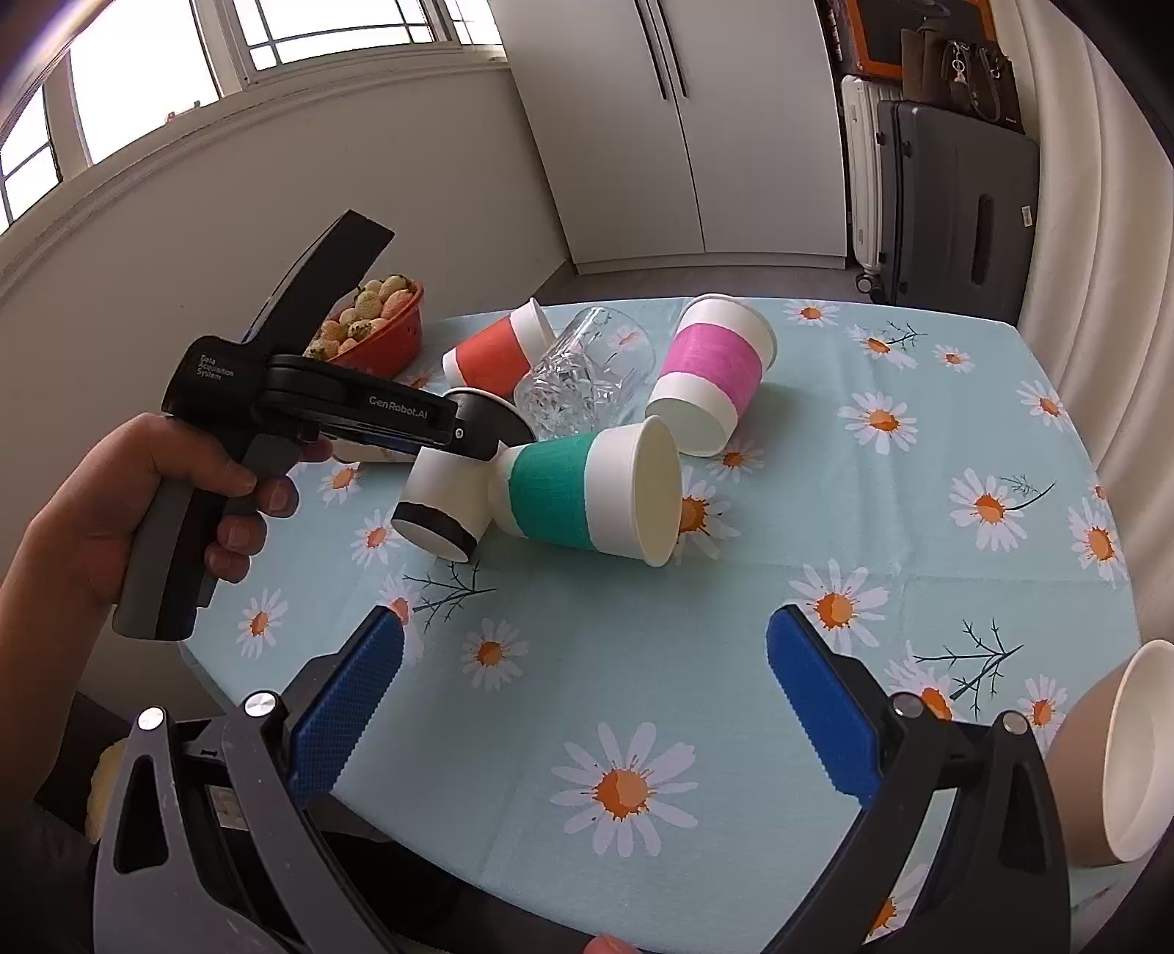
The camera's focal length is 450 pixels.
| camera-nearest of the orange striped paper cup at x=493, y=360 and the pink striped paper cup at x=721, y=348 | the pink striped paper cup |
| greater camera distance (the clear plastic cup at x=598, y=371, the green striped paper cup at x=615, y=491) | the clear plastic cup |
